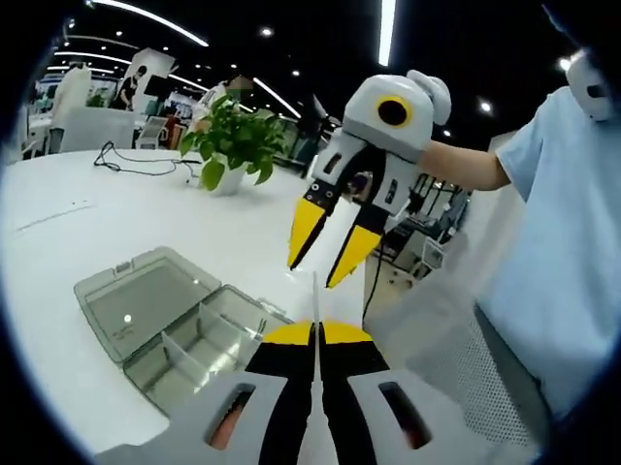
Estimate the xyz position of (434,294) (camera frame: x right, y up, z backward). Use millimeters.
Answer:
(175, -94, -254)

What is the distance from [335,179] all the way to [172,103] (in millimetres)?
5266

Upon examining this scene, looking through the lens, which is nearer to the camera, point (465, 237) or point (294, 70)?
point (465, 237)

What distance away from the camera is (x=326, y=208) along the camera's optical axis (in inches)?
5.70

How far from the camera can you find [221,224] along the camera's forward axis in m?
0.436

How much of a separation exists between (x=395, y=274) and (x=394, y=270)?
13.4cm

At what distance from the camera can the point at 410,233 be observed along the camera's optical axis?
2.723 m

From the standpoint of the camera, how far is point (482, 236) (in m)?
1.596

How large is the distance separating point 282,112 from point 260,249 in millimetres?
5246

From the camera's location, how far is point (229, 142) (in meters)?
0.514

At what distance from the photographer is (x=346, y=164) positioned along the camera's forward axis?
0.162m

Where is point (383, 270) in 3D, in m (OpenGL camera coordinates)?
(0.924, -0.537, -2.624)

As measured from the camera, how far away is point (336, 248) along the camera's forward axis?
59.1 cm

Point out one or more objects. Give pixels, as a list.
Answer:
- clear divider (315, 292)

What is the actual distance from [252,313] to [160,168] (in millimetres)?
718

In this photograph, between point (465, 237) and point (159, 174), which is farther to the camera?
point (465, 237)

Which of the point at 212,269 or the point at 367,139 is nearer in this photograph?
the point at 367,139

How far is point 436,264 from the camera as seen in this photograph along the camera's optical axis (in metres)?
2.360
